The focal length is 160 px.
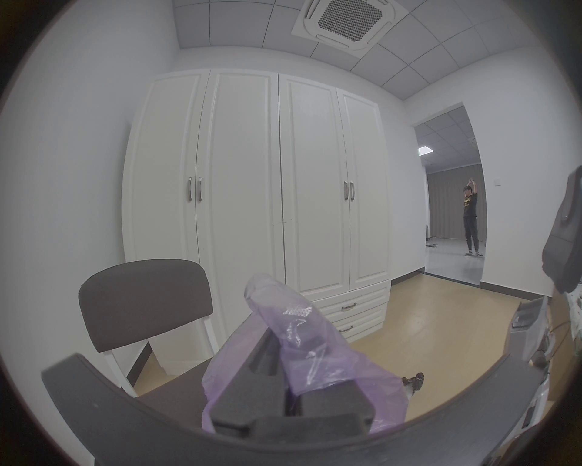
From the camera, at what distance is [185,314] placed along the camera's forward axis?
1.254 feet

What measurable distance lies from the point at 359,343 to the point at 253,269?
94.9 cm

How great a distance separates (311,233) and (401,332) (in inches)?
43.63

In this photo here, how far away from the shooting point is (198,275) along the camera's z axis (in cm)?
44.4

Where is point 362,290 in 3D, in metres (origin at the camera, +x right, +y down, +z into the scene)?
(0.466, 0.365, 0.931)

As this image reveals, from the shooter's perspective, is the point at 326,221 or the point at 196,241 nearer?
the point at 196,241

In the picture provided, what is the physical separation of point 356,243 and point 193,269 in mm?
834

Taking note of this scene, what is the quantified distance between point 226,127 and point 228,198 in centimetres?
35.9

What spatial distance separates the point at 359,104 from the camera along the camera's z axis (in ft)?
2.80

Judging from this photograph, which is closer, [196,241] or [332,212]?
[196,241]

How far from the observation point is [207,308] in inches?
17.74

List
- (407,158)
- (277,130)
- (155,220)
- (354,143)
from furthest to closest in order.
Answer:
(407,158) > (354,143) > (277,130) > (155,220)

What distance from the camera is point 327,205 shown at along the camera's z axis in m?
0.82

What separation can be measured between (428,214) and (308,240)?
6232 mm

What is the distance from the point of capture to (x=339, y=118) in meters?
0.81

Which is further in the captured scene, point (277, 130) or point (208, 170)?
point (277, 130)

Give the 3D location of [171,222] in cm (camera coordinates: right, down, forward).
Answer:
(-52.9, -5.2, 59.4)

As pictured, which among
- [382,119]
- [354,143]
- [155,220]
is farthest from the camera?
[382,119]

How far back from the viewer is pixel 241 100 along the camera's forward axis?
2.090 ft

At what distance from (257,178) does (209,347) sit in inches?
35.93

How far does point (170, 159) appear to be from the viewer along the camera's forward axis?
1.857 feet

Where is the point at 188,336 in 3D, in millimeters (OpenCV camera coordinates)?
(-529, 530, 635)

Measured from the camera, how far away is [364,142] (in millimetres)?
876
